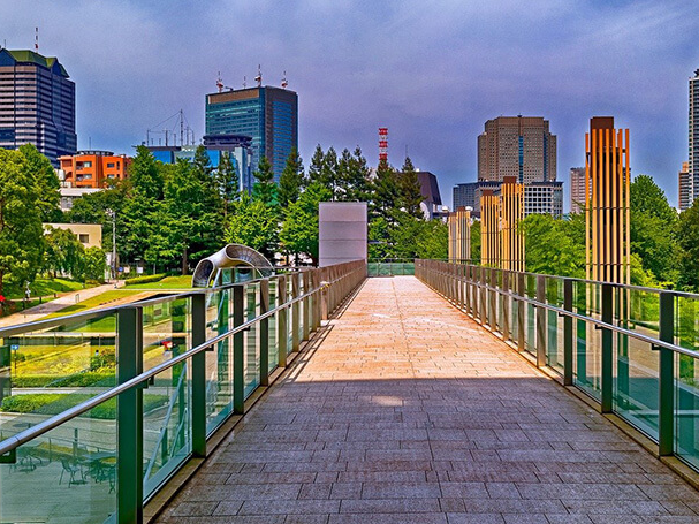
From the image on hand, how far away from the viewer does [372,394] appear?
7.54 meters

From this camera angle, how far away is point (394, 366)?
9.53 meters

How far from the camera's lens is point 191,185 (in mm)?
74697

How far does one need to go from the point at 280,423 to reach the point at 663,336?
2851 mm

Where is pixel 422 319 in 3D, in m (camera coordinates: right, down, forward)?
(1.48, 1.17, 16.72)

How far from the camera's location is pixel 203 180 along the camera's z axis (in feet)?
261

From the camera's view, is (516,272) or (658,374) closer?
(658,374)

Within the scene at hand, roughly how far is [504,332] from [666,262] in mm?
50873

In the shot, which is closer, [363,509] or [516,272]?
[363,509]

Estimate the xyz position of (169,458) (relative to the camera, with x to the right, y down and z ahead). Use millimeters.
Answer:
(-1003, 1100, 4591)

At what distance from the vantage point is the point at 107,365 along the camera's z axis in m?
3.47

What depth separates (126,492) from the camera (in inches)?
144

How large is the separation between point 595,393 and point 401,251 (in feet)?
223

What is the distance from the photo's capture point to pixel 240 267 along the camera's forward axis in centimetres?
4144

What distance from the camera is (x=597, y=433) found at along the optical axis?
19.0 feet

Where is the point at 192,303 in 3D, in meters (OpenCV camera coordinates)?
(-0.91, 0.24, 4.80)

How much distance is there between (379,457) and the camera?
5.16 metres

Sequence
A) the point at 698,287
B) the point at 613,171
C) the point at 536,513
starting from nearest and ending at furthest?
the point at 536,513 < the point at 613,171 < the point at 698,287

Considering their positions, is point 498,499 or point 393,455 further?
point 393,455

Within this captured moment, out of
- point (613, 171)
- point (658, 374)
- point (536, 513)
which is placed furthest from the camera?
point (613, 171)

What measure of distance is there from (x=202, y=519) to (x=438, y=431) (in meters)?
2.36

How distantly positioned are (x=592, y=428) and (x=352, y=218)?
43256mm

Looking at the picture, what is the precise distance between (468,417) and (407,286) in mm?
28779
